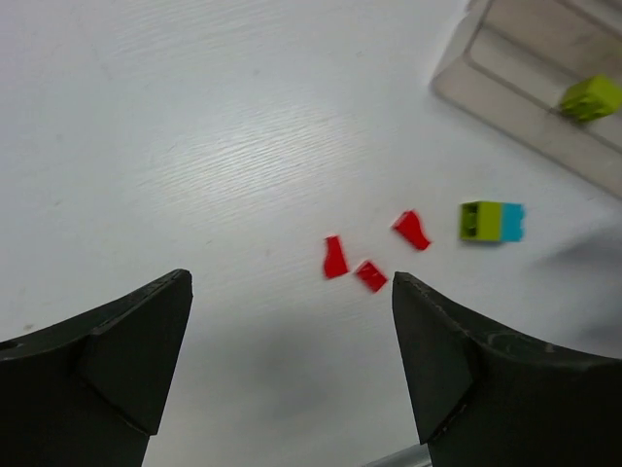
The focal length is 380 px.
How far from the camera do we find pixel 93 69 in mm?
306

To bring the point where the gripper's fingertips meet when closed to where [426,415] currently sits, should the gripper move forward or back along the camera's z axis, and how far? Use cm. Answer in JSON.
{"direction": "back", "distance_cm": 4.2}

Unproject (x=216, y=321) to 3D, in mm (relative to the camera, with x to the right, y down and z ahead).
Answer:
(-73, 70, 316)

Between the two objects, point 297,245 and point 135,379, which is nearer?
point 135,379

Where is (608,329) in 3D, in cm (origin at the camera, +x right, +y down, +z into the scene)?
(28.5, 8.6, 35.2)

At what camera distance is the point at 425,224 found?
334 millimetres

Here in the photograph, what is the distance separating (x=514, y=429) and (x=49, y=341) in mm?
91

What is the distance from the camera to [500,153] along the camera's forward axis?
1.120ft

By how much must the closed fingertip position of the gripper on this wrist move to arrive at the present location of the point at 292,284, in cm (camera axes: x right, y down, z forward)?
(-0.4, 2.3, 17.3)

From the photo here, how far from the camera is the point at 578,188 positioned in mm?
349

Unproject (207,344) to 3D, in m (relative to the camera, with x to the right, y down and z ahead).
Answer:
(-0.080, 0.089, 0.316)

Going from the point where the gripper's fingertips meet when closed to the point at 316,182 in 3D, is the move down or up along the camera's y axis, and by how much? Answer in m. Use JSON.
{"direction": "up", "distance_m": 0.063}

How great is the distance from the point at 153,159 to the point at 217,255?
0.094 m

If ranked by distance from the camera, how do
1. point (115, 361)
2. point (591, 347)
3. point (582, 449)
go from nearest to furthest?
point (582, 449) → point (115, 361) → point (591, 347)

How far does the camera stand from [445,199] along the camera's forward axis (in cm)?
33.6

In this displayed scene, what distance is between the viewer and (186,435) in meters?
0.314

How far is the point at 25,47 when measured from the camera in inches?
11.82

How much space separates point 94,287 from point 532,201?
38.6 centimetres

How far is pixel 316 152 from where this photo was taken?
324mm

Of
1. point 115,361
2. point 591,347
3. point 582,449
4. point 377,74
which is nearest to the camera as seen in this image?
point 582,449

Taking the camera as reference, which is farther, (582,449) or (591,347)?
(591,347)

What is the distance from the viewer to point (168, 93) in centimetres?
31.2

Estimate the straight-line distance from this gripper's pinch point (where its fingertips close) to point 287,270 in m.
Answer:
0.173

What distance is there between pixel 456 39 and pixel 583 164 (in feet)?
0.541

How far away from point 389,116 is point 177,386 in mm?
291

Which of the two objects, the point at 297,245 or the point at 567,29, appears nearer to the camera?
the point at 297,245
